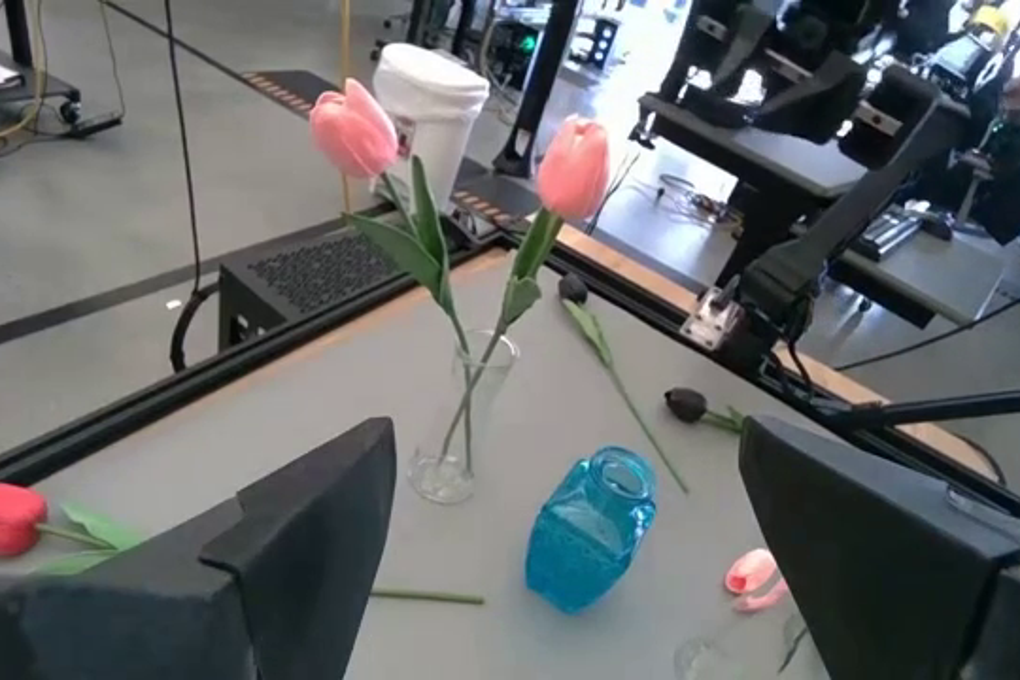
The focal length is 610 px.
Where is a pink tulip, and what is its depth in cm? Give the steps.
Location: (350, 123)
Opposite edges: (326, 154), (380, 110)
Apparent span = √((380 − 326)² + (154 − 110)²) = 70 px
Actual span ≈ 3.3 cm
Depth = focal length × actual span ÷ apparent span = 610 × 3.3 ÷ 70 = 28.8 cm
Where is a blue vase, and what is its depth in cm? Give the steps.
Location: (599, 510)
Opposite edges: (544, 504), (635, 550)
Apparent span = √((635 − 544)² + (550 − 504)²) = 102 px
Actual span ≈ 6.4 cm
Depth = focal length × actual span ÷ apparent span = 610 × 6.4 ÷ 102 = 38.3 cm
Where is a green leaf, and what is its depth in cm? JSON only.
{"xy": [99, 526], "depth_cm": 38.3}
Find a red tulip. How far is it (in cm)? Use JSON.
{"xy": [2, 509], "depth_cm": 36.1}
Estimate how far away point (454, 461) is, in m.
0.510
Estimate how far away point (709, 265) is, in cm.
320.5
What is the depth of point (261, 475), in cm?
46.1
